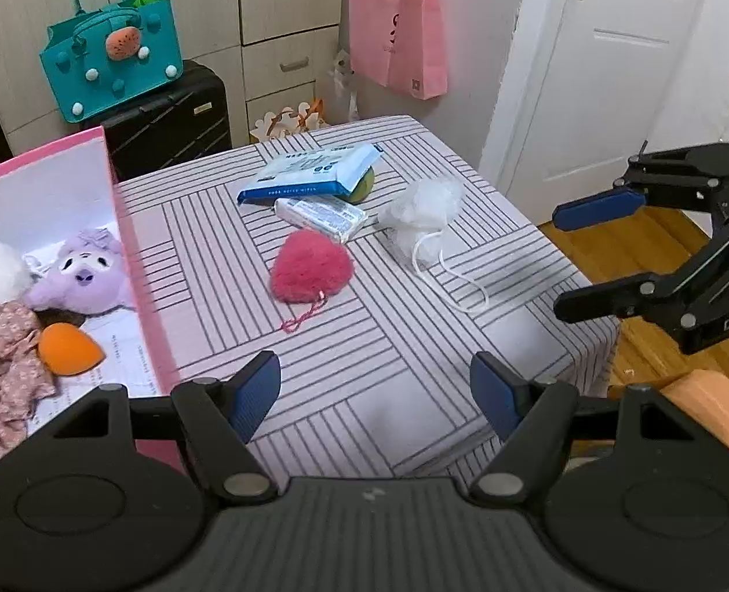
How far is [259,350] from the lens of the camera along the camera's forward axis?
0.32 meters

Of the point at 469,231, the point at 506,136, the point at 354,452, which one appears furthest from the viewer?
the point at 506,136

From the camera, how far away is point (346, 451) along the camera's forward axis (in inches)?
11.07

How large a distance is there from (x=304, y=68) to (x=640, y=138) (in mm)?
1265

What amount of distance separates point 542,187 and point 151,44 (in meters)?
1.15

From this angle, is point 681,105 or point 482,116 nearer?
point 482,116

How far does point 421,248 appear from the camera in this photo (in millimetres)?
376

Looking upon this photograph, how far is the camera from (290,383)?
309 mm

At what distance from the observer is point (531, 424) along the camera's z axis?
3.28 inches

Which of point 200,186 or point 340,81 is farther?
point 340,81

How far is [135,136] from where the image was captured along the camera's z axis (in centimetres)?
81.8

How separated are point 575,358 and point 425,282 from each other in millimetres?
150

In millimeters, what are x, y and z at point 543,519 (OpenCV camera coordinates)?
(25, 33, 52)

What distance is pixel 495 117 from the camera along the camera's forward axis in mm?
914

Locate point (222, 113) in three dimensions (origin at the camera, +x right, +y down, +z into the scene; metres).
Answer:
(-0.348, -0.438, 0.947)

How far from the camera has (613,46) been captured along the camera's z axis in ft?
2.90

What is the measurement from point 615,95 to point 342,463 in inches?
51.67

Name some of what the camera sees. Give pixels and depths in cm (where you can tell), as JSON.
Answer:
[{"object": "teal bag", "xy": [114, 48], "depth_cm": 65.0}, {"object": "black suitcase", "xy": [169, 117], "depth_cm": 84.7}, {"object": "pink heart puff", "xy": [311, 266], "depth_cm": 33.7}, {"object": "white mesh puff", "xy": [421, 210]}, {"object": "desk", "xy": [366, 365], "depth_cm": 32.4}, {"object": "pink box", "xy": [134, 271]}]
